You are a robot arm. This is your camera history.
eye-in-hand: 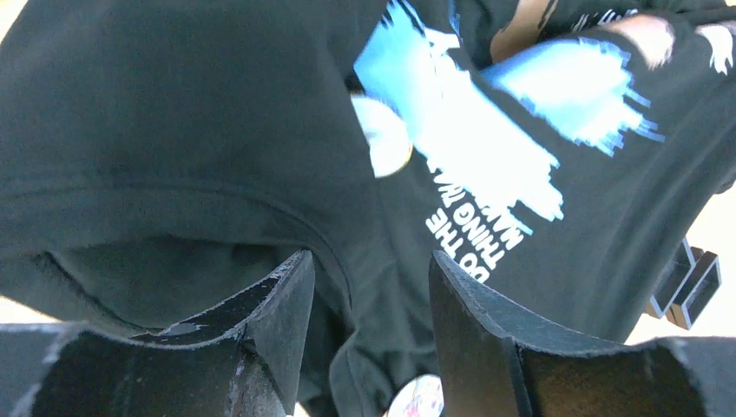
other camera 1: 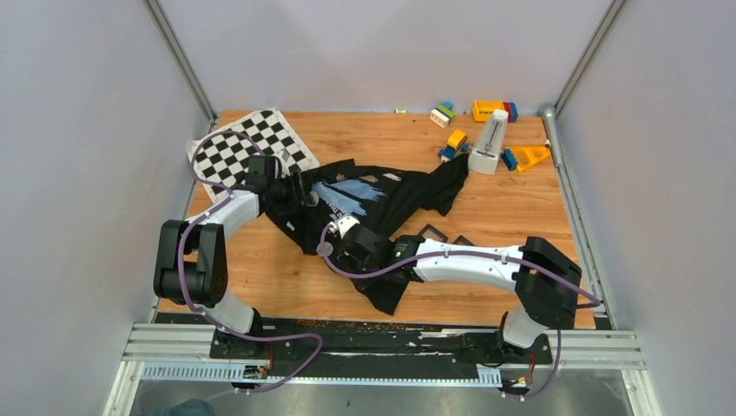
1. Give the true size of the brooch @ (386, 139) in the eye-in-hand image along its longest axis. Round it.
3 cm
